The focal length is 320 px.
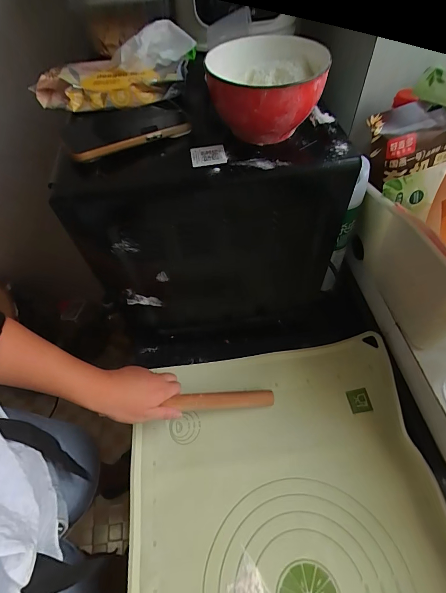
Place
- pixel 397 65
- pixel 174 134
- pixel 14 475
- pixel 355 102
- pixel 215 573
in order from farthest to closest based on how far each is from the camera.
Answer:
pixel 355 102, pixel 397 65, pixel 215 573, pixel 174 134, pixel 14 475

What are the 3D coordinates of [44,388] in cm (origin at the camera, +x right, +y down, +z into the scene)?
(-22.5, 11.7, 39.9)

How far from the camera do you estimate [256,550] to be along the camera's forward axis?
0.432 metres

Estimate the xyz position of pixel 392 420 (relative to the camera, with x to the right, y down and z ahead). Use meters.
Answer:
(0.266, 0.196, 0.506)

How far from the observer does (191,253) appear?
1.385 ft

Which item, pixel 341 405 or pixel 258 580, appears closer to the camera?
pixel 258 580

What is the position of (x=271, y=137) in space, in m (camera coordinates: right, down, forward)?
(0.053, -0.177, 0.352)

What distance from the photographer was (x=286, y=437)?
0.520m

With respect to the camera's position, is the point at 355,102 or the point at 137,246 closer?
the point at 137,246

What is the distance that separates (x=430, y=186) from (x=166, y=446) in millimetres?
542

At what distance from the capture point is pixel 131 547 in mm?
439

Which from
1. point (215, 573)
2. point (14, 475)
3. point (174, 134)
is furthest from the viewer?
point (215, 573)

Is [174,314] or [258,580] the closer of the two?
[258,580]

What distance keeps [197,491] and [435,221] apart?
1.653 feet

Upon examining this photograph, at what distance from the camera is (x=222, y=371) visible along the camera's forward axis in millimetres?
574

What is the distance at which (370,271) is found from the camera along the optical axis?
0.566 meters

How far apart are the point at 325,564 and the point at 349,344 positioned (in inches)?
12.52

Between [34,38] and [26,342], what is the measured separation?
24.34 inches

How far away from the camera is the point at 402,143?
0.436 meters

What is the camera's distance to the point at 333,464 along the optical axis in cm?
49.0

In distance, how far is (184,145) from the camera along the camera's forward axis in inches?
15.44

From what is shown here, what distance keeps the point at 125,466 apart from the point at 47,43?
3.894ft

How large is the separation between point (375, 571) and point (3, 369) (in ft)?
1.739
